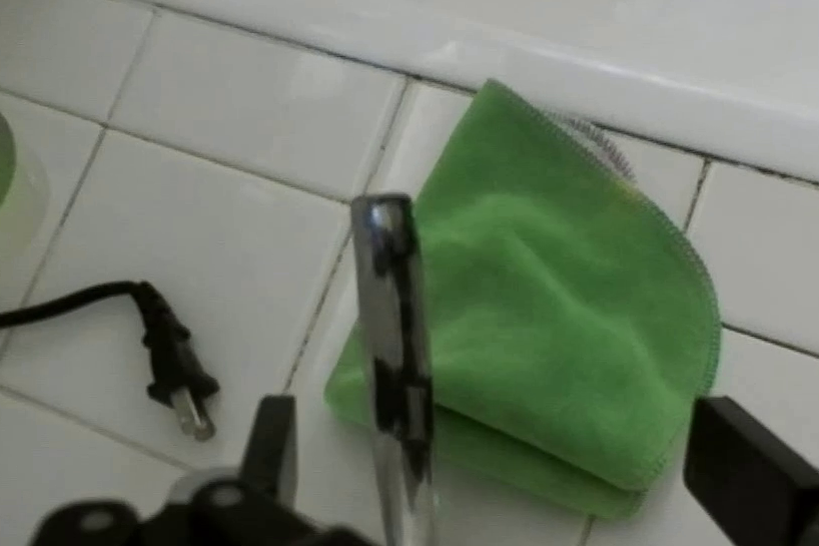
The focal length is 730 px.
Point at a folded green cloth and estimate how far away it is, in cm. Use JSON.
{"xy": [564, 308], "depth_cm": 23.6}
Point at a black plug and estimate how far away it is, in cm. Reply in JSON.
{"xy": [178, 363], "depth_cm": 25.7}
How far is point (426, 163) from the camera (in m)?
0.275
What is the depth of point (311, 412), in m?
0.264
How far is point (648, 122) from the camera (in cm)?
26.5
